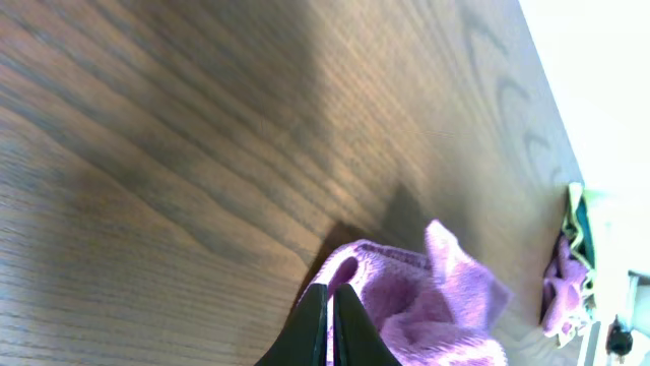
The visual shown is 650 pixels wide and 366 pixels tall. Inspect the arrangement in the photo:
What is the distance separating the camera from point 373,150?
218mm

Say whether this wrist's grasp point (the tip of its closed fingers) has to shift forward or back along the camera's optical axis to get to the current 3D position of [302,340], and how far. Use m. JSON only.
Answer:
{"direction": "back", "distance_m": 0.033}

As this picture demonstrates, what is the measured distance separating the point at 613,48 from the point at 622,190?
0.41 metres

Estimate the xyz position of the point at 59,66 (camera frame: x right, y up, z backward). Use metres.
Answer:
(-0.090, 0.039, -0.109)

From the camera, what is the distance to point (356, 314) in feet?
0.24

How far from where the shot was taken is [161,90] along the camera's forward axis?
0.429 ft

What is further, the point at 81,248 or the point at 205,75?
the point at 205,75

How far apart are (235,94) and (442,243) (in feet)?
0.49

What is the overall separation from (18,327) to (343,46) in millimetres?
189

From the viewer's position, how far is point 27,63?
0.10 meters

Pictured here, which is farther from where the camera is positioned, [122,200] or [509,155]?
[509,155]

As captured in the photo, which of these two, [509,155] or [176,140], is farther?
[509,155]

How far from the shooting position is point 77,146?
115mm

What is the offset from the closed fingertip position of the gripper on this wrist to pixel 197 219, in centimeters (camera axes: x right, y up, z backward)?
(-5.7, 1.8, -5.1)

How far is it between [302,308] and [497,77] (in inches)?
13.42

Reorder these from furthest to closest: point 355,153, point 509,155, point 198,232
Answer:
point 509,155 > point 355,153 > point 198,232

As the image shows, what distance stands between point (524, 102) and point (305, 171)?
333 mm

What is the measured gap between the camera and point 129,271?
13.0cm

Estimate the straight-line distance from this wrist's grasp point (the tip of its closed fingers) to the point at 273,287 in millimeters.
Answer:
90

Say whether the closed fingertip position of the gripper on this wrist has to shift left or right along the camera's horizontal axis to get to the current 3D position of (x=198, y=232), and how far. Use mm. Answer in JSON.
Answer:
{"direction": "left", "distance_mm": 57}

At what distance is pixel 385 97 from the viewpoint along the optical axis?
0.22 m

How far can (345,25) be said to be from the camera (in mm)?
191

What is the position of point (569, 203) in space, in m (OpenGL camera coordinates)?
(0.415, -0.035, -0.561)

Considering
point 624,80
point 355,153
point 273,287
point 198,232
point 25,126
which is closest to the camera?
point 25,126

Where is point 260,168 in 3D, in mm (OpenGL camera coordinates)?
(-33, 8, -164)

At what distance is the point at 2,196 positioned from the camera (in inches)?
4.09
